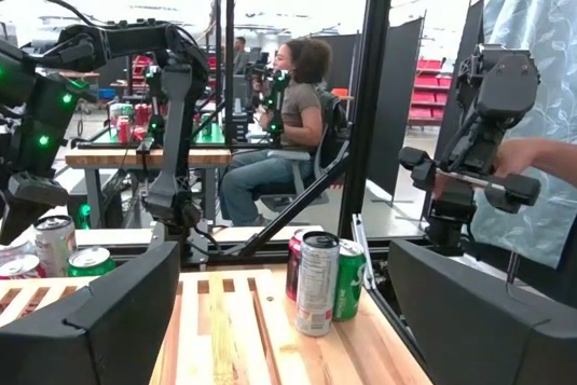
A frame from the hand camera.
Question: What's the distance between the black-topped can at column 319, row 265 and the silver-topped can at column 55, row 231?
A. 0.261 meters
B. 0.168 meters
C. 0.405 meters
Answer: C

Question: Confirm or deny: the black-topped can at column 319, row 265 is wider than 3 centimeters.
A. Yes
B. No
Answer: A

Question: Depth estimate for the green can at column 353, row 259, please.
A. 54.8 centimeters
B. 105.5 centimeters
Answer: A

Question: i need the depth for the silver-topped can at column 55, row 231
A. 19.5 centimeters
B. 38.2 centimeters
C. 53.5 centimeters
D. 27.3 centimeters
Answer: C

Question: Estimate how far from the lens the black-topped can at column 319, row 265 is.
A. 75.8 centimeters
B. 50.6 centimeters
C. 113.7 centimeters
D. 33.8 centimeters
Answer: B

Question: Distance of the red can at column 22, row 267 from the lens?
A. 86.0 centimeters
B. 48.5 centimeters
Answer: B

